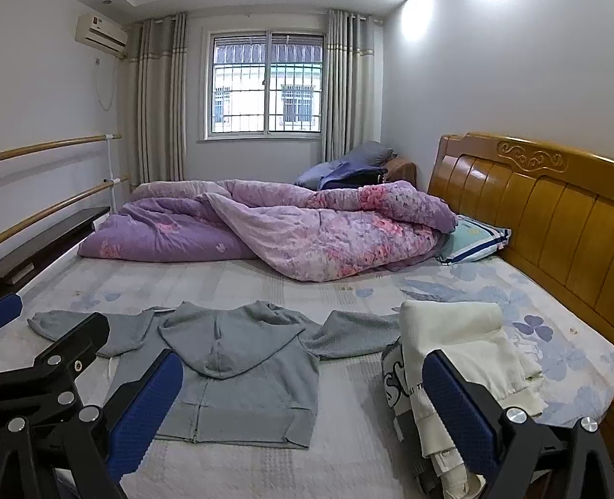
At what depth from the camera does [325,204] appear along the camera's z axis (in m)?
1.269

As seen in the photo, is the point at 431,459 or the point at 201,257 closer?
the point at 431,459

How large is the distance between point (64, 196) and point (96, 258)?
1726 millimetres

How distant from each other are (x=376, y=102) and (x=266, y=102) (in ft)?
4.195

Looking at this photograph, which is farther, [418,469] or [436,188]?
[436,188]

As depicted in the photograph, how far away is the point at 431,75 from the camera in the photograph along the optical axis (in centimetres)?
200.9

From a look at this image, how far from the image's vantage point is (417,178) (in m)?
2.411

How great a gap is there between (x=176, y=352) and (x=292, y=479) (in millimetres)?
386

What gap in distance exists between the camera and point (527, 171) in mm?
1033

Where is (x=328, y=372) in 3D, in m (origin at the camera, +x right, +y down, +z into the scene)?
(0.045, 0.257, 0.592)

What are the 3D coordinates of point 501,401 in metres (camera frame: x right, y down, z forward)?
(0.330, 0.248, 0.378)

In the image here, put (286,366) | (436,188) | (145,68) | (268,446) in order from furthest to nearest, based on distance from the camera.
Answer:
1. (145,68)
2. (436,188)
3. (286,366)
4. (268,446)

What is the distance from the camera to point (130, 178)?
3.132 m

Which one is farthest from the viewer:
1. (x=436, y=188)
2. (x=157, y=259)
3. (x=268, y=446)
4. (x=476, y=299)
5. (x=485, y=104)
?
(x=436, y=188)

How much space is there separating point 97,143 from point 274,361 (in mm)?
3222

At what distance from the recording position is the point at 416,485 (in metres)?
0.342

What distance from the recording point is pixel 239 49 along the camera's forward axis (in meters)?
3.007

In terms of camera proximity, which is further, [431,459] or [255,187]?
[255,187]

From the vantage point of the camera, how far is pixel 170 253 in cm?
104.4

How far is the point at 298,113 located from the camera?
10.905ft

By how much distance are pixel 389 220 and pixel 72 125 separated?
2889 millimetres

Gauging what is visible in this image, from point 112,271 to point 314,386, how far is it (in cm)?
86.5

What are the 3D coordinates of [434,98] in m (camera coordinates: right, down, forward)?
(1.008, -1.209, 2.002)
